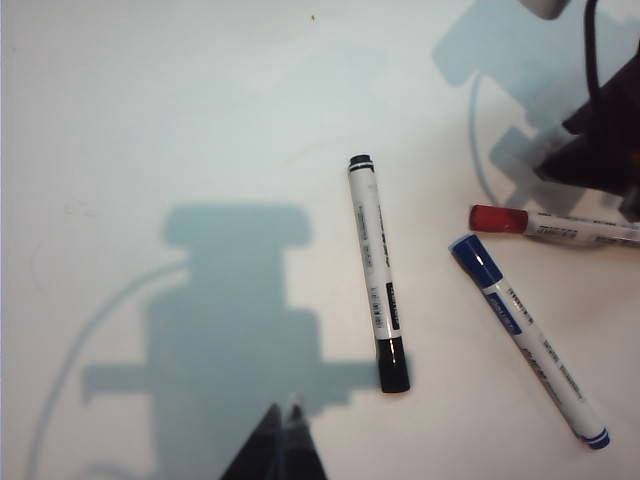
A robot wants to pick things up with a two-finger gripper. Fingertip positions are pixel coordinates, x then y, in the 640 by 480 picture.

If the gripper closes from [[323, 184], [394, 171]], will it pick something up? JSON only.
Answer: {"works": false, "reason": "off_balance"}

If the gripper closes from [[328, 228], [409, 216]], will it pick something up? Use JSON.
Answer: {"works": true}

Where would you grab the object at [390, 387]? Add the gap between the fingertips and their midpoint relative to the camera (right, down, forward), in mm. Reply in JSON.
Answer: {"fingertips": [[352, 292], [403, 261]], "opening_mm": 37, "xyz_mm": [31, 22, 282]}

